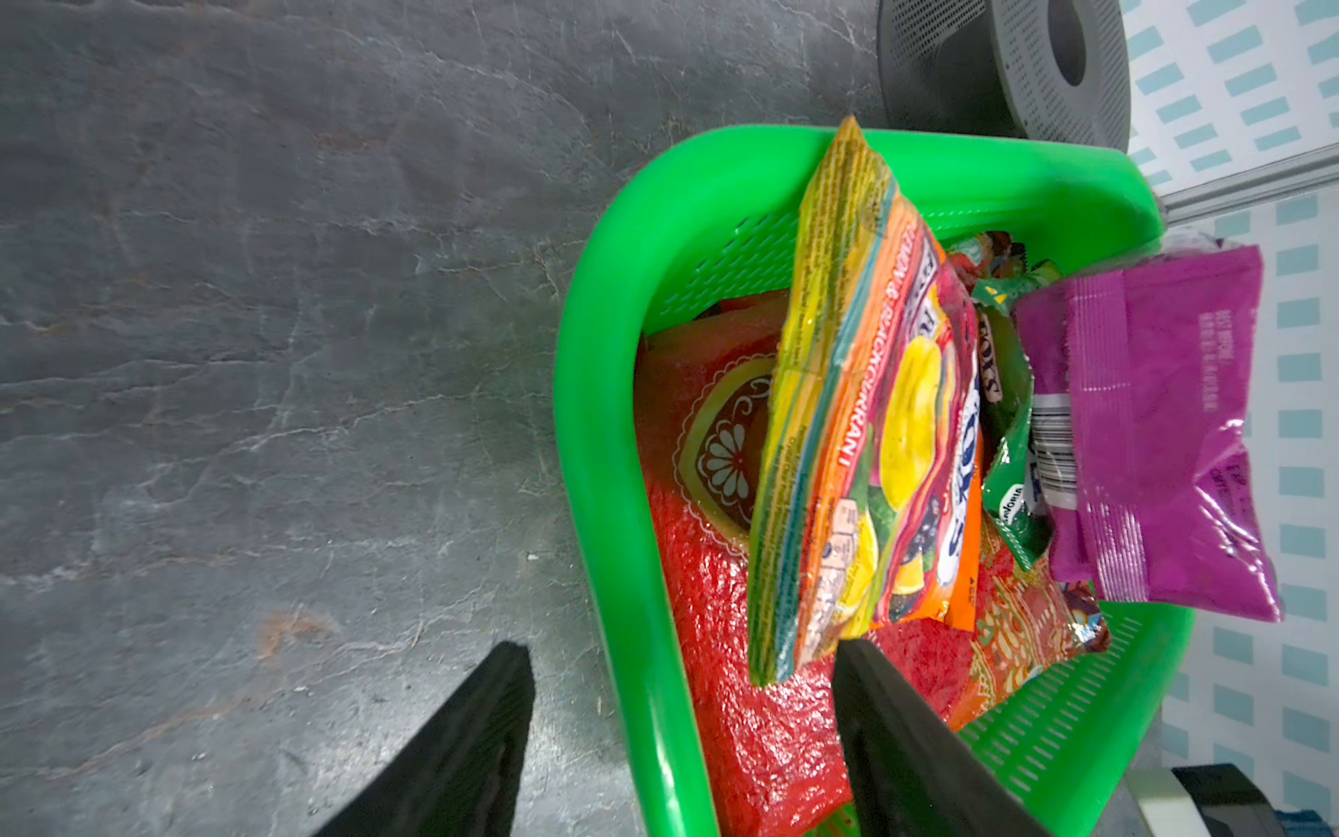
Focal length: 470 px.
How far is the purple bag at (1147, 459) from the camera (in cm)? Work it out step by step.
True span ≈ 12.6 cm
Endpoints: (1136, 263), (1155, 601)
Span in pixels = √((1155 − 1136)² + (601 − 263)²) = 339 px
Distance = focal length × true span / span in pixels = 470 × 12.6 / 339 = 17.5 cm
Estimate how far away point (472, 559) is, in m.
0.171
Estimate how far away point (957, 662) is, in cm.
19.8
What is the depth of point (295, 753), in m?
0.143
